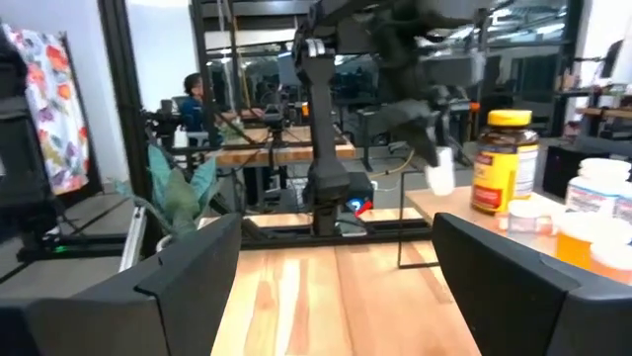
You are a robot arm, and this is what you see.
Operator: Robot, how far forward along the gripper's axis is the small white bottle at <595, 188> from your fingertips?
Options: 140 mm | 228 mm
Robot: 228 mm
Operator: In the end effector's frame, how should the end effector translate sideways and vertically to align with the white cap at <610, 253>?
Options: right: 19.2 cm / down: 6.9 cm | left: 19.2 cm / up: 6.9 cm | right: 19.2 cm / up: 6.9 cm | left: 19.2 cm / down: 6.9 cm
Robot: right: 19.2 cm / down: 6.9 cm
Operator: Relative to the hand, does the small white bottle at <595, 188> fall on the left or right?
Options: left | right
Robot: right
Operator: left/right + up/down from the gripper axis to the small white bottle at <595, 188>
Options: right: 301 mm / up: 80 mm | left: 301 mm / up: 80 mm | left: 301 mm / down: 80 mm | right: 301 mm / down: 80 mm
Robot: right: 301 mm / down: 80 mm
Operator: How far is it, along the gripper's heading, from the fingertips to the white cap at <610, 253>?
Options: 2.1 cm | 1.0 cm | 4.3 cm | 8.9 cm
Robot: 8.9 cm
